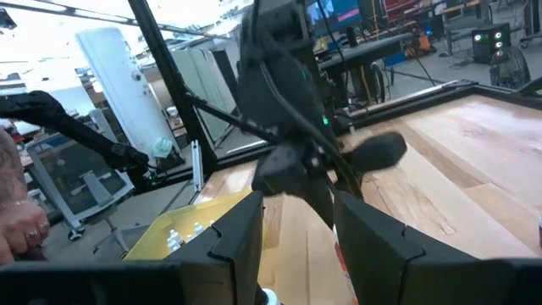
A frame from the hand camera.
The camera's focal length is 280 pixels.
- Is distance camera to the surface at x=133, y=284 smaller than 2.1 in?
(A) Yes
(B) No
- A
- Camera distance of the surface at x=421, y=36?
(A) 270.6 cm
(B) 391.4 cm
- B
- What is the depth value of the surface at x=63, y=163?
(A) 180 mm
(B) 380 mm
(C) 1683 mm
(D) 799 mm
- C
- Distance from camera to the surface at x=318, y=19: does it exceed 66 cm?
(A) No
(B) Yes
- B
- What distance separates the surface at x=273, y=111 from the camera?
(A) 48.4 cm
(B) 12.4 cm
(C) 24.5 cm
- C
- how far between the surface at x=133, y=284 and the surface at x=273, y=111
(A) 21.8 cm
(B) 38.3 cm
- A
